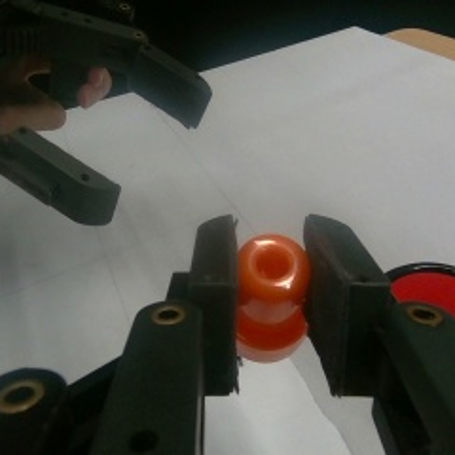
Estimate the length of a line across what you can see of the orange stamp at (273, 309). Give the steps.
Actual size ≈ 2.9 cm
Opposite edges: (273, 236), (273, 361)
Apparent size = 361 − 236 = 125 px
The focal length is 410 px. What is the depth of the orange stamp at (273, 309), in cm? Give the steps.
Distance from the camera = focal length × actual size ÷ apparent size = 410 × 2.9 ÷ 125 = 9.5 cm
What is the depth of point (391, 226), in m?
0.26
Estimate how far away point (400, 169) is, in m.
0.30
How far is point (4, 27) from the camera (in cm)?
16.8
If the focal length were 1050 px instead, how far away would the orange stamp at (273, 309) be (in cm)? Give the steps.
Distance from the camera = focal length × actual size ÷ apparent size = 1050 × 2.9 ÷ 125 = 24.4 cm
